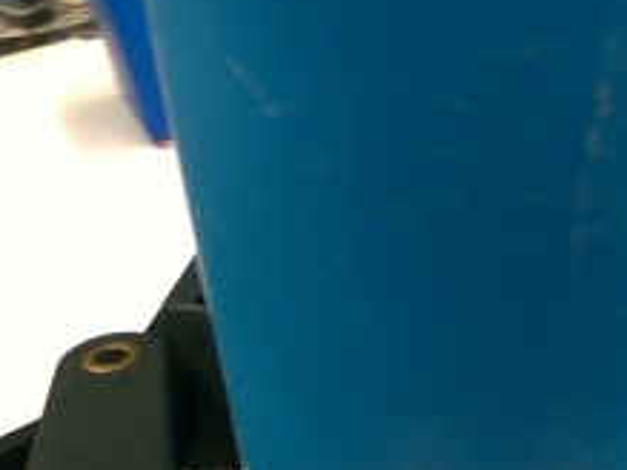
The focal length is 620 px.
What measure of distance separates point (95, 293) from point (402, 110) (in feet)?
0.875

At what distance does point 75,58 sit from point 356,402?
0.532 metres

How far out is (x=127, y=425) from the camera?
0.222 ft

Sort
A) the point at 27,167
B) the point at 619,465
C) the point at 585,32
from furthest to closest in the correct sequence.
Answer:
the point at 27,167 → the point at 619,465 → the point at 585,32

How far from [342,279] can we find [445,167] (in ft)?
0.040

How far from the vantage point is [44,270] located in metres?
0.302

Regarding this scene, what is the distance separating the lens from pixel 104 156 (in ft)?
1.249

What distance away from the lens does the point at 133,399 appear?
0.235 ft

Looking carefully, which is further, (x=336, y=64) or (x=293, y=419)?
(x=293, y=419)

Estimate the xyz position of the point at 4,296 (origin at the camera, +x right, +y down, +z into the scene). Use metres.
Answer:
(-0.136, 0.027, 0.291)

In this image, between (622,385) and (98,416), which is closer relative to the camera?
(622,385)

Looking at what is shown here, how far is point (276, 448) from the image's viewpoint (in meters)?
0.062

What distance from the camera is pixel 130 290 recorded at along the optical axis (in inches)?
11.10

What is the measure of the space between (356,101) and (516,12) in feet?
0.035

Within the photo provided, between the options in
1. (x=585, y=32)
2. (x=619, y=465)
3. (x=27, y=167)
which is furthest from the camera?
(x=27, y=167)

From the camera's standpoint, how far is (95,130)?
0.410 metres

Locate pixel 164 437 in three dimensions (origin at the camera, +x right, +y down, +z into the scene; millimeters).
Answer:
(-15, 20, 66)

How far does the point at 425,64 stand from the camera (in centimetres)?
3.6

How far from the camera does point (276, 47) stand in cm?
3.8

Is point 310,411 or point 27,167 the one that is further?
point 27,167

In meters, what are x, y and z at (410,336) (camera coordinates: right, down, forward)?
(0.008, 0.008, 0.048)

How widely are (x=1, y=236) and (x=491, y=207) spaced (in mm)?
335
